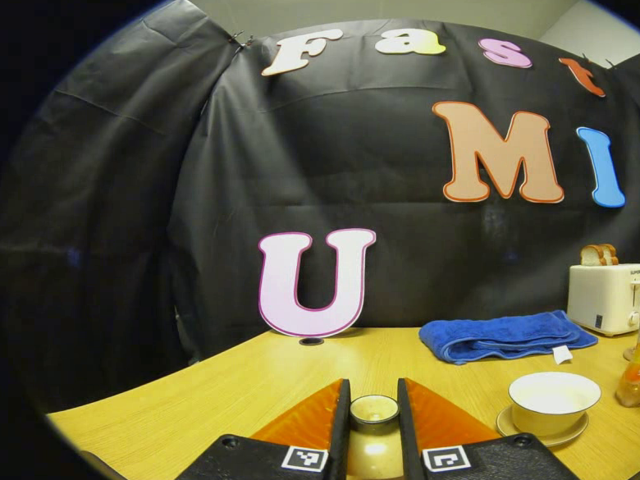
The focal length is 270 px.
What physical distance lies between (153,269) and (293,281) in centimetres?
42.0

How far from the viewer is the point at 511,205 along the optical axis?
1.824 ft

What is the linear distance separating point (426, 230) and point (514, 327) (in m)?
0.357

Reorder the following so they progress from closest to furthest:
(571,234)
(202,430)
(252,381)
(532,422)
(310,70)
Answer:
(532,422)
(202,430)
(252,381)
(571,234)
(310,70)

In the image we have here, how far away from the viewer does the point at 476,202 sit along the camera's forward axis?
1.924ft

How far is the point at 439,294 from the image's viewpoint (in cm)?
63.2

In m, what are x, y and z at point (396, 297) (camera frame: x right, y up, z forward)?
(0.204, -0.175, 0.667)

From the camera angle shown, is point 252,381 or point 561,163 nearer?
point 252,381

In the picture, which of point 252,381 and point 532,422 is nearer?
point 532,422

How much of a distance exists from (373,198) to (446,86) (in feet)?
1.563

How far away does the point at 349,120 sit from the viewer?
2.301 ft

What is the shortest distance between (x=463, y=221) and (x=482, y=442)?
65.4 cm

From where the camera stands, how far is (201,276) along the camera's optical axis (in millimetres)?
702

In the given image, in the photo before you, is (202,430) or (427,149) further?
(427,149)

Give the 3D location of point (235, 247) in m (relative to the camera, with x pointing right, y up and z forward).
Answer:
(-0.248, -0.020, 0.736)

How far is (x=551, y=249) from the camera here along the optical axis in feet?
1.712

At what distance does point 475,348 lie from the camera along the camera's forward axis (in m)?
0.372

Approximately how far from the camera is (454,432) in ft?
0.220

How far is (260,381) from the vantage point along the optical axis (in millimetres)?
343

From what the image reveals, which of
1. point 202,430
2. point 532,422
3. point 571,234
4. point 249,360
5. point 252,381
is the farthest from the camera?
point 571,234

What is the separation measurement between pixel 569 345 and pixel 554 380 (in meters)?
0.305

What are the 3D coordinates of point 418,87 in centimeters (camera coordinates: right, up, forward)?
(25.9, 53.6, 63.1)

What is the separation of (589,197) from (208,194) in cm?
116.8
